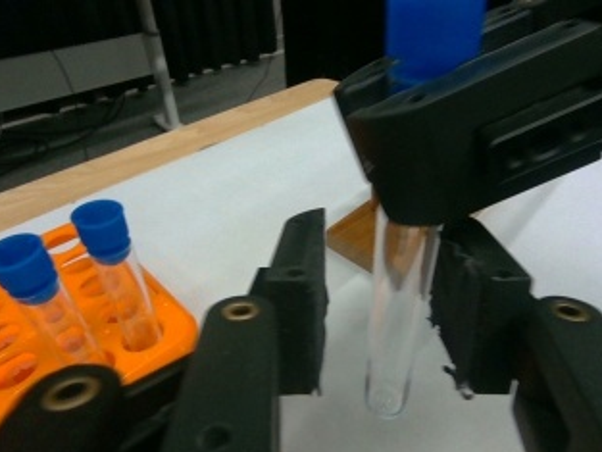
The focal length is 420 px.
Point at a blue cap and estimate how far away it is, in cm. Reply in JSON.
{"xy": [16, 260], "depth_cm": 12.8}
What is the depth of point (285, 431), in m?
0.200
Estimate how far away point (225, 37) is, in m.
2.268
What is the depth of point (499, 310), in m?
0.074
